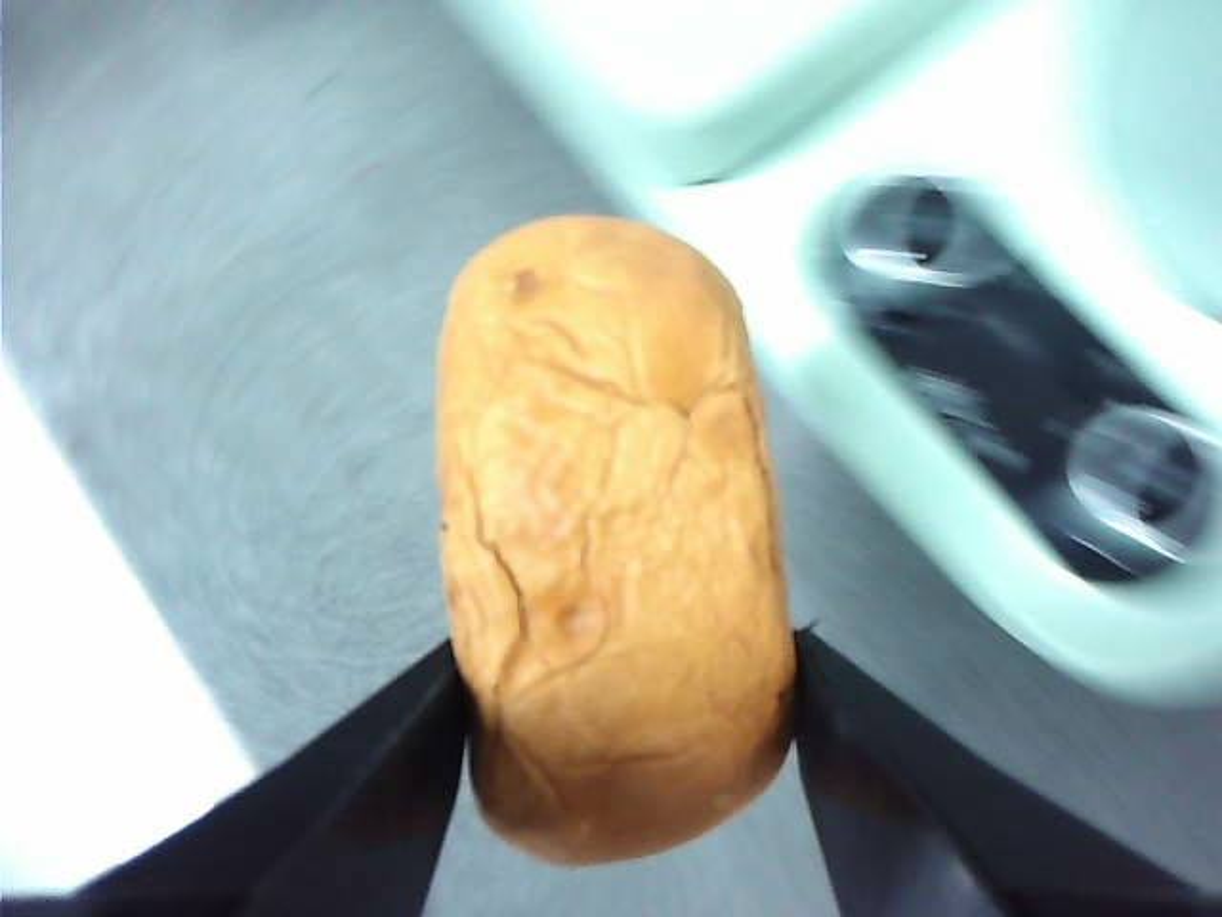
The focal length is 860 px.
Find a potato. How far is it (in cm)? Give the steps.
Position in the image: (611, 537)
Opposite edges: (570, 216), (649, 855)
Apparent size = sqrt((649 - 570)^2 + (855 - 216)^2) = 644 px
Actual size: about 8.0 cm
Distance from the camera = focal length * actual size / apparent size = 860 * 8.0 / 644 = 10.7 cm
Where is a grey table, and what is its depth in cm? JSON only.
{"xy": [231, 344], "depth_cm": 31.6}
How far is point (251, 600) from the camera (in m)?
0.29
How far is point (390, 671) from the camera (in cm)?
28.5
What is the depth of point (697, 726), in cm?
10.0
